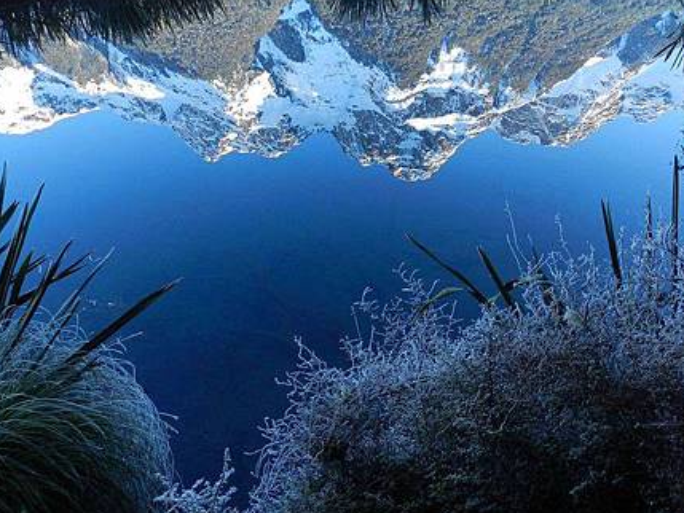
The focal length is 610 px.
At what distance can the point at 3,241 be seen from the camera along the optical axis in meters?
4.37

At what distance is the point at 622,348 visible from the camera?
2060 mm

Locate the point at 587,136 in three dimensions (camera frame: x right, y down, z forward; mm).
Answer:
(2166, -1062, 5304)

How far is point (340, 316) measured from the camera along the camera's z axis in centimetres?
354

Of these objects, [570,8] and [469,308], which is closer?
[469,308]

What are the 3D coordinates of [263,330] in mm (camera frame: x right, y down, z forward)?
(-438, 417, 3507)

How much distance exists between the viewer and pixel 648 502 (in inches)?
75.1

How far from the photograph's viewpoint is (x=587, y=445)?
6.50ft

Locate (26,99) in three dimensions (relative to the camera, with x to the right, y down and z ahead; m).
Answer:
(-3.21, -1.60, 6.38)

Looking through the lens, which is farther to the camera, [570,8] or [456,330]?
[570,8]

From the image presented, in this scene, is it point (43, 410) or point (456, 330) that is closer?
point (43, 410)

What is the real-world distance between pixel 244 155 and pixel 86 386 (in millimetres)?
3407

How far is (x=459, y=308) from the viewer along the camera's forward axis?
351 cm

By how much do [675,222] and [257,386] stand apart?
2.10 metres

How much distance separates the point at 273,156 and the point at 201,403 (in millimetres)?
2908

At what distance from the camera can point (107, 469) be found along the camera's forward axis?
2178 mm

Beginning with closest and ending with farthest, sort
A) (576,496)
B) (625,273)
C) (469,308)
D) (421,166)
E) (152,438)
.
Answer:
1. (576,496)
2. (152,438)
3. (625,273)
4. (469,308)
5. (421,166)

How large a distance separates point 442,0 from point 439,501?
880 cm

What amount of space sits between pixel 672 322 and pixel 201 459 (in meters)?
2.02

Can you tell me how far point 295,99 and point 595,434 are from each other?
5.25 m

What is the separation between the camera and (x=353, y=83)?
22.6ft

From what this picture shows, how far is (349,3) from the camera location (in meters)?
9.39

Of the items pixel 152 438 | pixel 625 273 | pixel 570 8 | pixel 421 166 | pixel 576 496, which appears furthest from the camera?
pixel 570 8
